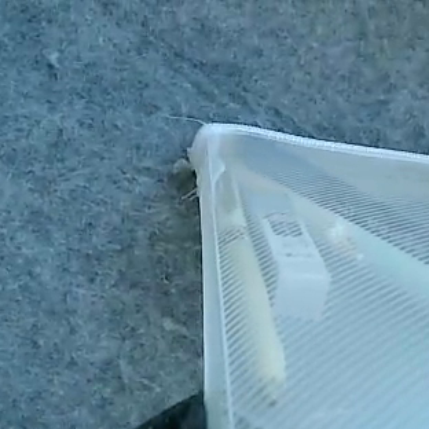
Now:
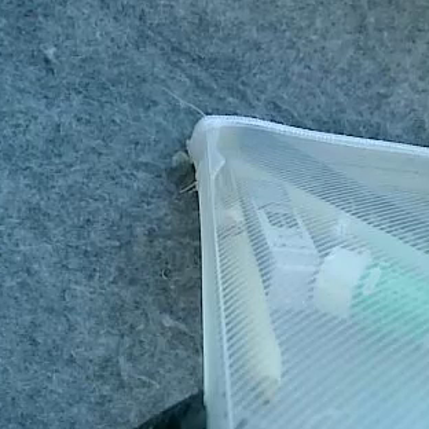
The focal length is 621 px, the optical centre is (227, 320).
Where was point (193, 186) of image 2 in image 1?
[194, 192]
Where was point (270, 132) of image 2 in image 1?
[270, 140]
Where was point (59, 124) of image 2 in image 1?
[62, 128]
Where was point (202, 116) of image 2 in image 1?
[204, 123]
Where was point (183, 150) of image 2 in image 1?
[184, 157]
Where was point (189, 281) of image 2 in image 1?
[190, 284]
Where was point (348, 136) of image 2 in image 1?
[348, 144]
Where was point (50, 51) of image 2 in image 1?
[53, 56]
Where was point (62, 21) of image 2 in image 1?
[65, 27]
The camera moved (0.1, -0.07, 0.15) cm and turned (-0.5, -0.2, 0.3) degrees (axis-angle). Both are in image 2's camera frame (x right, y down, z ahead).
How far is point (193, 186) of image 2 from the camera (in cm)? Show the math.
Match in image 1: (194, 192)
Lens distortion: small
With the camera's turn undone = (194, 192) rotated by (0.5, 0.2, -0.3) degrees = (195, 187)
Disparity in x = 195 − 193 = 2 px, too small to triangulate
Depth ≈ 26.9 cm
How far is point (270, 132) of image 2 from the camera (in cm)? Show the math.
Match in image 1: (270, 140)
Lens distortion: small
With the camera's turn undone = (270, 140) rotated by (0.5, 0.2, -0.3) degrees = (271, 134)
Disparity in y = 134 − 132 = 2 px, too small to triangulate
Depth ≈ 26.7 cm
